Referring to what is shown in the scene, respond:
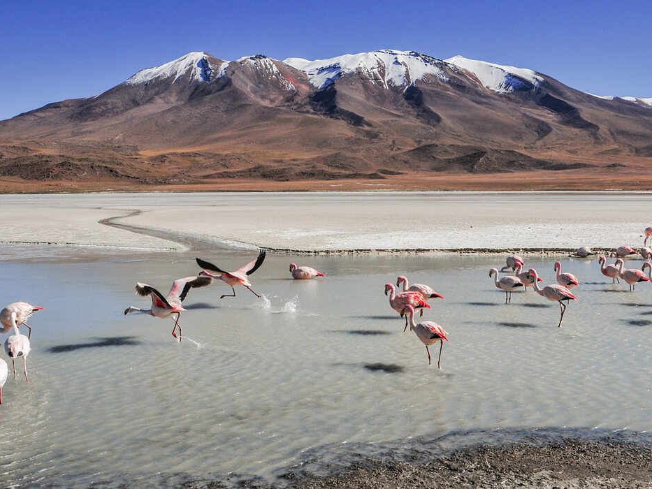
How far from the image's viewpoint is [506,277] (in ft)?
35.0

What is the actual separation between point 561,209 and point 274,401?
1229 inches

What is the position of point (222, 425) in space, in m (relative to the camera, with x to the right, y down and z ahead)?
(-0.88, 1.54, 5.62)

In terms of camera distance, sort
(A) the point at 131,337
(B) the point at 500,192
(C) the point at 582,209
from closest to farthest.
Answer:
(A) the point at 131,337 < (C) the point at 582,209 < (B) the point at 500,192

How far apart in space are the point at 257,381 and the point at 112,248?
1339cm

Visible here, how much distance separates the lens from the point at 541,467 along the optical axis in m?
4.75

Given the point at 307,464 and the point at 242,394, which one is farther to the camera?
the point at 242,394

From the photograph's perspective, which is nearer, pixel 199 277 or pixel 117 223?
pixel 199 277

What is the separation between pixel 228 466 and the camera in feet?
16.0

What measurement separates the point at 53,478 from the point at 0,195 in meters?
67.6

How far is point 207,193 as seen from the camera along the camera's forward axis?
6697 centimetres

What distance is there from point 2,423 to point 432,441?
368 centimetres

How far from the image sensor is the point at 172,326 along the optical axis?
942cm

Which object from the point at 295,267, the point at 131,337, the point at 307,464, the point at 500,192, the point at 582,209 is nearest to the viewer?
the point at 307,464

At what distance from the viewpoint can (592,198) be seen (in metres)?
47.2

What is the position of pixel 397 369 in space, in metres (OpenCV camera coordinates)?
(0.78, 1.37, 7.23)

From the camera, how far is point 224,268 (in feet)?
49.4

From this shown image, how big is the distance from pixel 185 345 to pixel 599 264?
36.6 ft

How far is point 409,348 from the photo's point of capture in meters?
8.11

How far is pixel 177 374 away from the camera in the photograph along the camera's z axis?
7.10m

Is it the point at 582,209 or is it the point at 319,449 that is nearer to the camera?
the point at 319,449

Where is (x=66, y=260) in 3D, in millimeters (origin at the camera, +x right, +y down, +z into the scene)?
(-6452, 408, 16460)

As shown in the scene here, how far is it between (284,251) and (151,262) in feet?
12.4
